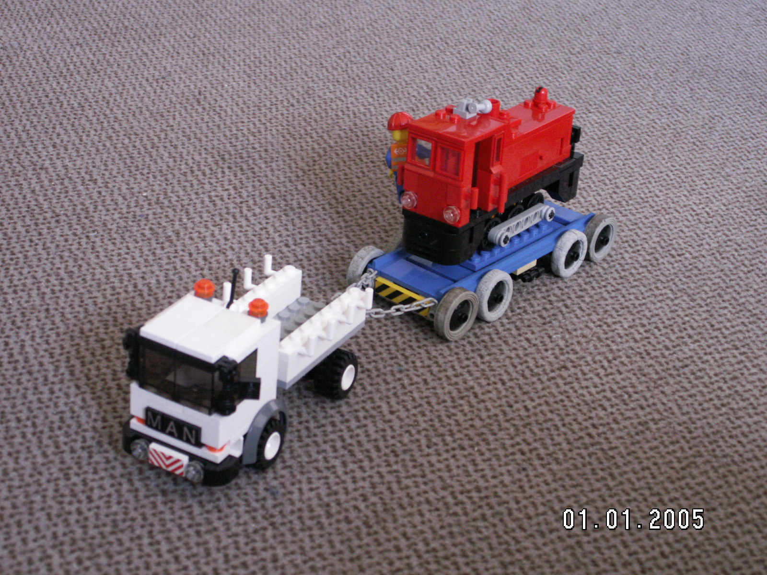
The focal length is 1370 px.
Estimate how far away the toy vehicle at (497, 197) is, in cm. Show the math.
Edge pixels: (357, 252), (608, 252)
Physical size ≈ 12.0 cm
Size in the image = 608 - 357 = 251 px
Distance from the camera = focal length × physical size / size in the image = 1370 × 12.0 / 251 = 65.5 cm
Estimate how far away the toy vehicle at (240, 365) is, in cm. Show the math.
Edge pixels: (126, 369), (358, 369)
Physical size ≈ 9.2 cm
Size in the image = 358 - 126 = 232 px
Distance from the camera = focal length × physical size / size in the image = 1370 × 9.2 / 232 = 54.3 cm
